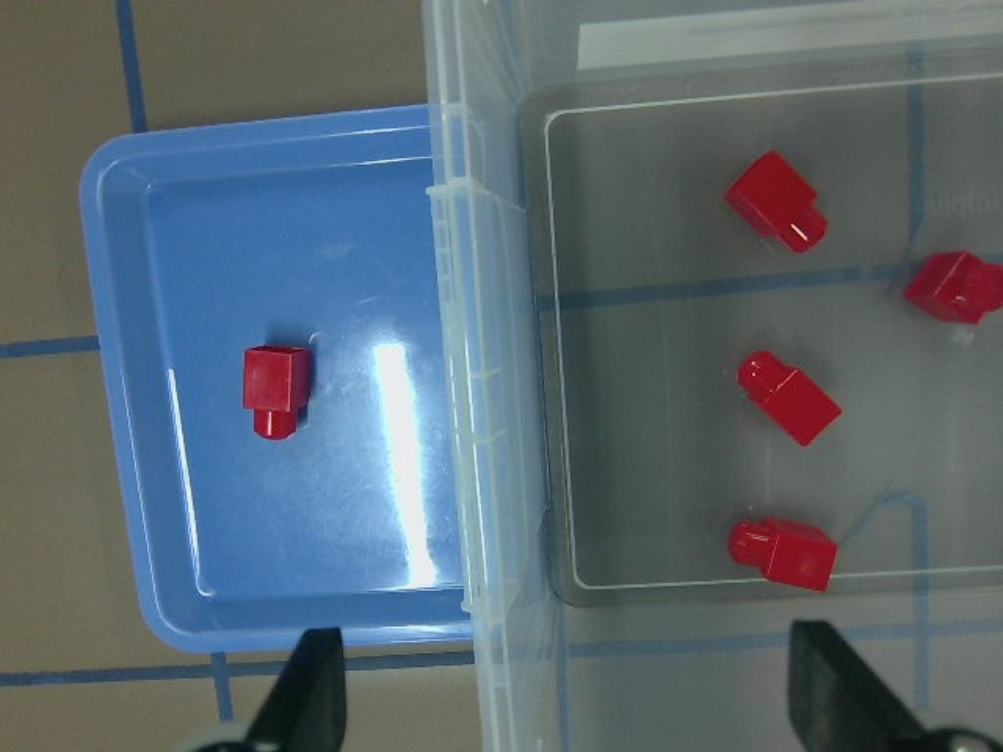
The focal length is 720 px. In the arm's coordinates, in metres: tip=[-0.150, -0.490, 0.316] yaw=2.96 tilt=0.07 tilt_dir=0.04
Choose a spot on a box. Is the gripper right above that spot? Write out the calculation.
Box: at (666, 94)
Going straight down, the gripper lands at: (557, 408)
Gap right in the image ≈ 0.067 m
Gap up in the image ≈ 0.193 m
Image right, in the arm's axes = (cos(yaw), sin(yaw)) = (cos(2.96), sin(2.96)) = (-0.984, 0.181)
Image up, in the arm's axes = (-sin(yaw), cos(yaw)) = (-0.181, -0.984)
Move = gap right · image right + gap up · image up = 0.067 · (-0.984, 0.181) + 0.193 · (-0.181, -0.984) = (-0.101, -0.178) m
New position = tip + move = (-0.150, -0.490) + (-0.101, -0.178) = (-0.251, -0.668) m
Length of the move = √((-0.101)² + (-0.178)²) = 0.205 m
Lined up (within 0.02 m)? 0.205 ≥ 0.02, so no
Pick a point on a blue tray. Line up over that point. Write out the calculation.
Blue tray: at (242, 235)
Going straight down, the gripper lands at: (557, 408)
Gap right in the image ≈ -0.205 m
Gap up in the image ≈ 0.115 m
Image right, in the arm's axes = (cos(yaw), sin(yaw)) = (cos(2.96), sin(2.96)) = (-0.984, 0.181)
Image up, in the arm's axes = (-sin(yaw), cos(yaw)) = (-0.181, -0.984)
Move = gap right · image right + gap up · image up = -0.205 · (-0.984, 0.181) + 0.115 · (-0.181, -0.984) = (0.181, -0.150) m
New position = tip + move = (-0.150, -0.490) + (0.181, -0.150) = (0.031, -0.640) m
Length of the move = √(0.181² + (-0.150)²) = 0.235 m
Lined up to begin with (within 0.02 m)? 0.235 ≥ 0.02, so no
